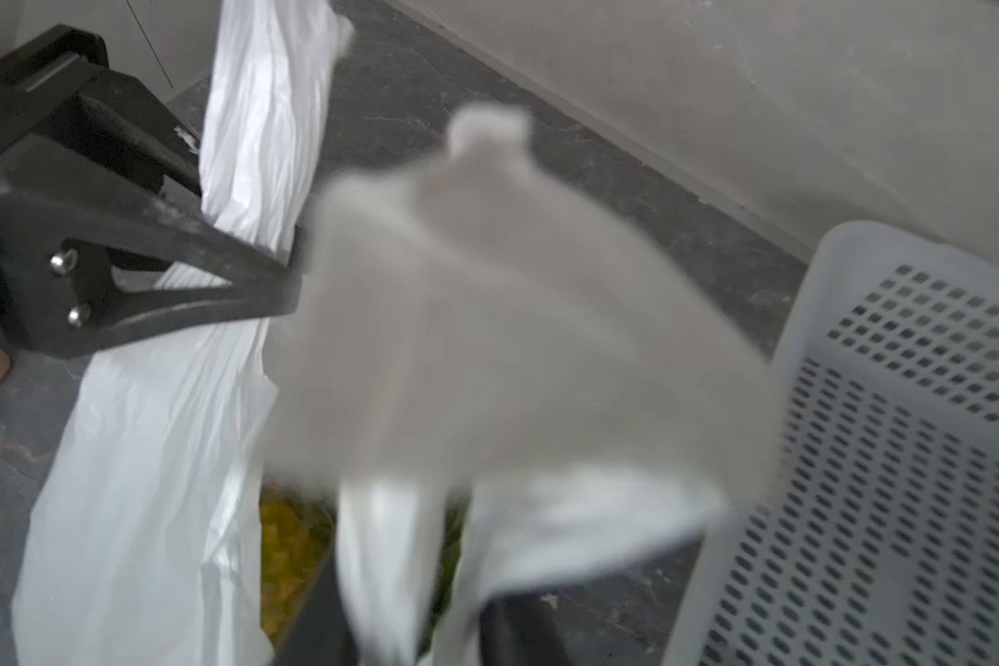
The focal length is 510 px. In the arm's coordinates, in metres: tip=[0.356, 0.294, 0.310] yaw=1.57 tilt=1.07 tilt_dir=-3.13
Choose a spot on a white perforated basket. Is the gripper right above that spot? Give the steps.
White perforated basket: at (955, 569)
Going straight down, the gripper lands at: (430, 552)
Offset right in the image ≈ 0.340 m
Offset up in the image ≈ 0.025 m (measured parallel to the ground, though from here the point appears below the landing spot)
Image right, in the arm's axes = (cos(yaw), sin(yaw)) = (cos(1.57), sin(1.57)) = (0.001, 1.000)
Image up, in the arm's axes = (-sin(yaw), cos(yaw)) = (-1.000, 0.001)
Move = offset right * image right + offset up * image up = 0.340 * (0.001, 1.000) + 0.025 * (-1.000, 0.001) = (-0.025, 0.340) m
Goal = tip + move = (0.356, 0.294) + (-0.025, 0.340) = (0.331, 0.634) m
Distance to move = sqrt((-0.025)^2 + 0.340^2) = 0.341 m
Lined up (within 0.02 m)? 0.341 >= 0.02, so no
